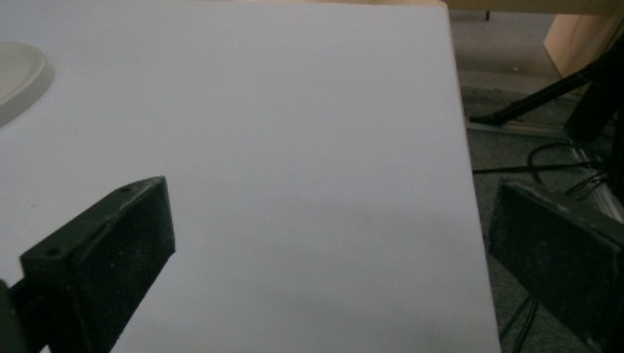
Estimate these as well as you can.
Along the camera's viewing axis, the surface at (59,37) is 35.4 cm out.
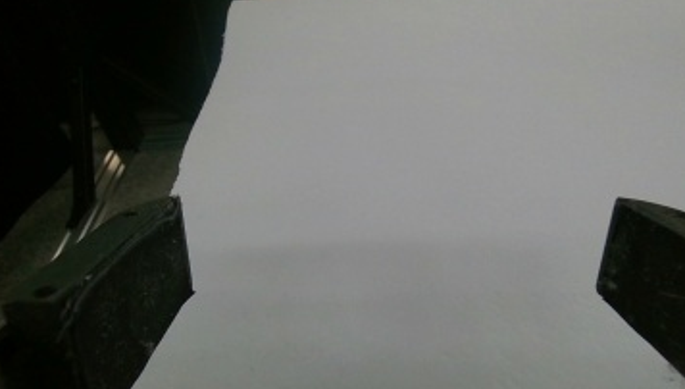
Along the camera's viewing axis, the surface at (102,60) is 118.4 cm out.
